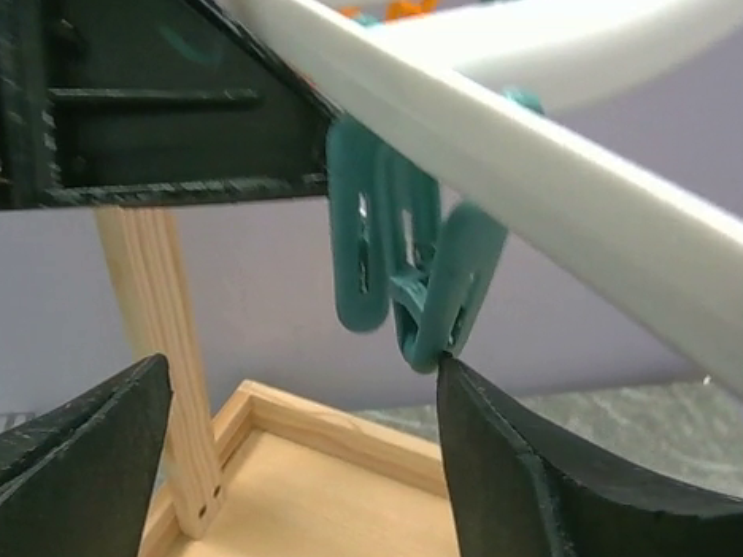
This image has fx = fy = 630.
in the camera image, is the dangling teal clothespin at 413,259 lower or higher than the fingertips Higher.
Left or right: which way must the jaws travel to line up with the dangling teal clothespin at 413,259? Right!
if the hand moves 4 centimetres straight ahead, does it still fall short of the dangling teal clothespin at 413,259 No.
